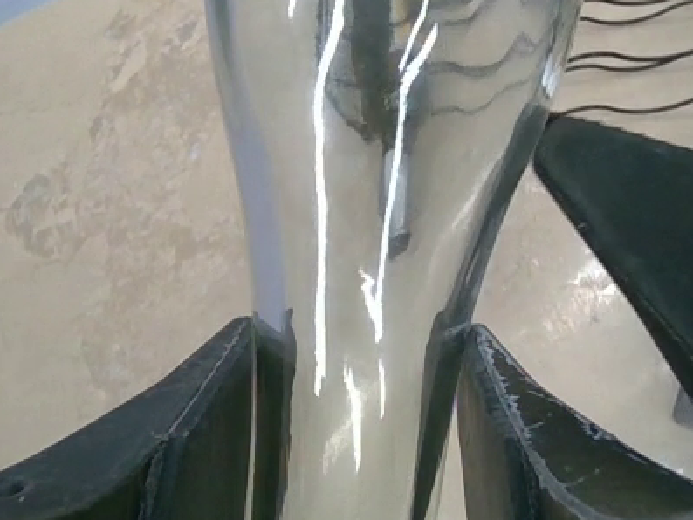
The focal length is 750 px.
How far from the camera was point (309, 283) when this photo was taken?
0.14 metres

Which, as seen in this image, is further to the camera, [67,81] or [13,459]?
[67,81]

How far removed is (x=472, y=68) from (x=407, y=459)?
0.07 m

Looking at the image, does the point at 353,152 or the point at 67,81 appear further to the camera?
the point at 67,81

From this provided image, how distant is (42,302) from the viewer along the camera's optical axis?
25.32 inches

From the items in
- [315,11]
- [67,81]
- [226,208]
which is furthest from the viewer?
[67,81]

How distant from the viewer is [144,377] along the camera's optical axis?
60.9 cm

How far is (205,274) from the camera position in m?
0.61

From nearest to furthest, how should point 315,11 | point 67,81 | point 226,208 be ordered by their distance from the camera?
1. point 315,11
2. point 226,208
3. point 67,81

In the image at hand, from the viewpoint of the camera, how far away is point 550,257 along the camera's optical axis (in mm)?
549

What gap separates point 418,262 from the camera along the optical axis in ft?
0.47

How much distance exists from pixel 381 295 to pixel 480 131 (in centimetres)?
3.7

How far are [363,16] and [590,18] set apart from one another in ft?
1.64

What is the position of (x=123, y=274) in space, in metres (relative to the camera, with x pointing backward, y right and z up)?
(-0.630, -0.181, -0.011)

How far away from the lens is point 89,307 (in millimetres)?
632

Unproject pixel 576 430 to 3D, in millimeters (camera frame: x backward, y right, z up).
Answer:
(-89, 28, -20)

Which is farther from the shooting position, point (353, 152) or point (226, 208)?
point (226, 208)

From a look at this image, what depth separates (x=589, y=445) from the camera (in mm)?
84

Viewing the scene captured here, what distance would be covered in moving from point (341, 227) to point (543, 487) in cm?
7.6

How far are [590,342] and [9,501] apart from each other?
507mm

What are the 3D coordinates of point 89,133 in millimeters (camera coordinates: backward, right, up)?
(-665, -222, 111)

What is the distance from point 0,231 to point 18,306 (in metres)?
0.07

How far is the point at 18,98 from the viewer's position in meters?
0.69
